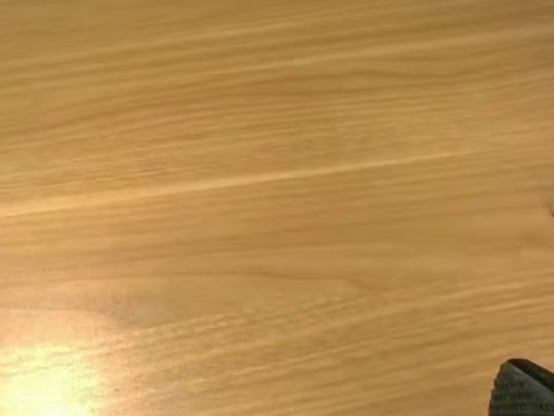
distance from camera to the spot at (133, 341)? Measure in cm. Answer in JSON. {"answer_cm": 24.4}
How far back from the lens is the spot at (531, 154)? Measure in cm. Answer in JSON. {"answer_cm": 33.6}
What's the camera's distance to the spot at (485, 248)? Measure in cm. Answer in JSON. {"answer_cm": 28.7}
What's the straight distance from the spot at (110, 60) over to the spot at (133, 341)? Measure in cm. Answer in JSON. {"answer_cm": 22.6}
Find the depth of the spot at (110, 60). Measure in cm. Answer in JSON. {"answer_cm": 39.9}
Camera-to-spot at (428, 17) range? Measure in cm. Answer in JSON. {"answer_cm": 44.6}
